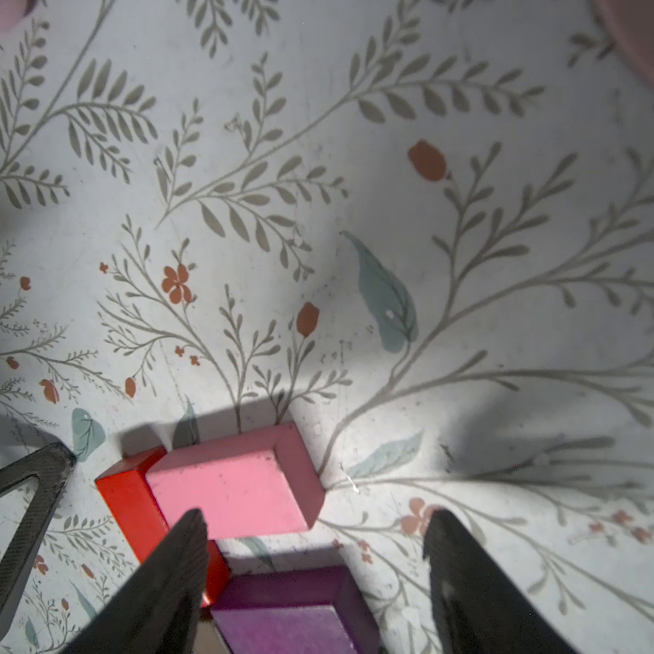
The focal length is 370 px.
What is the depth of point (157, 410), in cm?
14.6
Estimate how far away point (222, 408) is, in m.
0.13
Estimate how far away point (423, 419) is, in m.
0.11
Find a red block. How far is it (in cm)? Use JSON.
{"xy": [121, 484], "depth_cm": 14.2}
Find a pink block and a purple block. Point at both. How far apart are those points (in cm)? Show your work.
Pink block: at (245, 478), depth ≈ 11.6 cm
Purple block: at (300, 611), depth ≈ 12.6 cm
Difference across the image ≈ 5.0 cm
Depth difference = 12.6 - 11.6 = 1.0 cm
Distance = √(difference across the image² + depth difference²) = √(5.0² + 1.0²) = 5.1 cm
